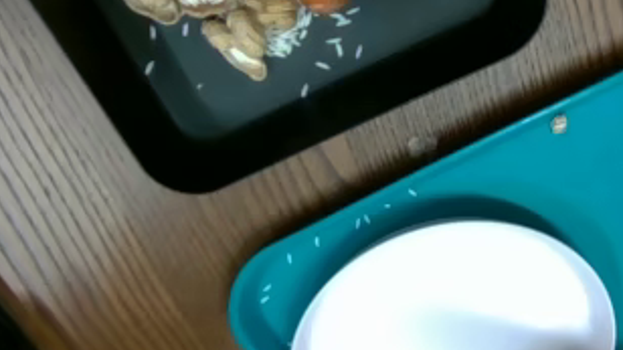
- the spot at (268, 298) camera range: 36.3 cm
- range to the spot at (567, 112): 32.0 cm
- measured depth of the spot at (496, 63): 31.1 cm
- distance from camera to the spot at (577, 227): 34.9 cm
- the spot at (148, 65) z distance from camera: 30.7 cm
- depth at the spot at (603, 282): 36.6 cm
